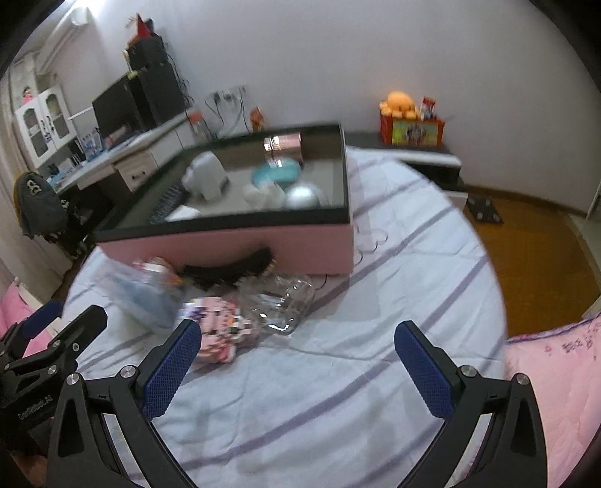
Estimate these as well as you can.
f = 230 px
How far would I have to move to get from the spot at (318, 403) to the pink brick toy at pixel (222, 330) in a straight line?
about 8.2 cm
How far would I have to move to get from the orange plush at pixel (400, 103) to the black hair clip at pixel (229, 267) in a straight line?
about 115.5 cm
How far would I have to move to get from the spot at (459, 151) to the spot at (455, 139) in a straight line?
about 10.2 cm
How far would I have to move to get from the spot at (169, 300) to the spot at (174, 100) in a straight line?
about 140.4 cm
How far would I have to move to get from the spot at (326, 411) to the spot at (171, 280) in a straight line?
about 16.6 cm
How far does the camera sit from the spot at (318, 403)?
about 12.5 cm
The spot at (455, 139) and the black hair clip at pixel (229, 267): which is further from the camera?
the spot at (455, 139)
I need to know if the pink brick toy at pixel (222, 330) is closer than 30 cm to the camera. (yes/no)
yes
